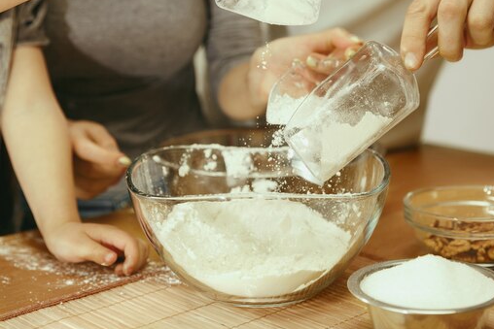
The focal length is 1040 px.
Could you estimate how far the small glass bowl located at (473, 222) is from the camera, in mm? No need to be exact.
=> The depth is 962 mm.
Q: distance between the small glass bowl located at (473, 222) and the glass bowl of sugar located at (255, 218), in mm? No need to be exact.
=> approx 208 mm
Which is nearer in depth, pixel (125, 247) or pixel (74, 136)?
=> Closer: pixel (125, 247)
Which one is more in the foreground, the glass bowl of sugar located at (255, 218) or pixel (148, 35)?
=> The glass bowl of sugar located at (255, 218) is closer.
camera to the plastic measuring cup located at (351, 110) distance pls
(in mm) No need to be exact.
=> Approximately 884 mm.
